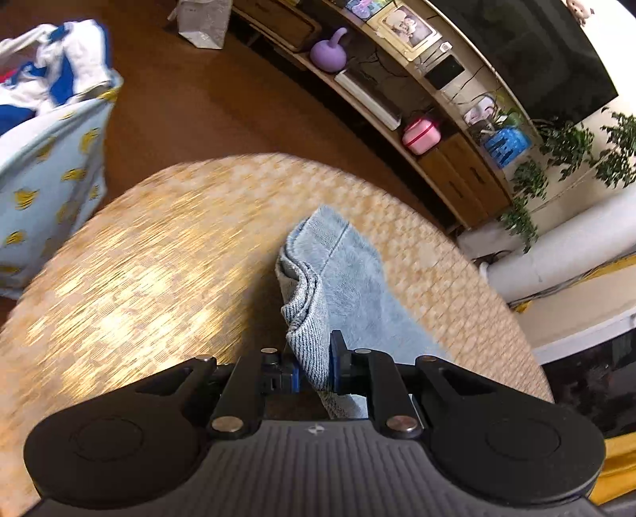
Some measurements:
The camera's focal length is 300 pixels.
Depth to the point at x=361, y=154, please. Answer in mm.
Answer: 1397 millimetres.
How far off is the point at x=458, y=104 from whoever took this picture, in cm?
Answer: 134.6 centimetres.
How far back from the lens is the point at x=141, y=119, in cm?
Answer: 76.8 centimetres.
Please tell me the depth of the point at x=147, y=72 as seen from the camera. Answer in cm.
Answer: 83.9 centimetres.
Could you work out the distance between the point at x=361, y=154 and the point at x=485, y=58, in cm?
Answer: 88.3 centimetres.
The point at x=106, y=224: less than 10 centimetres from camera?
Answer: No.
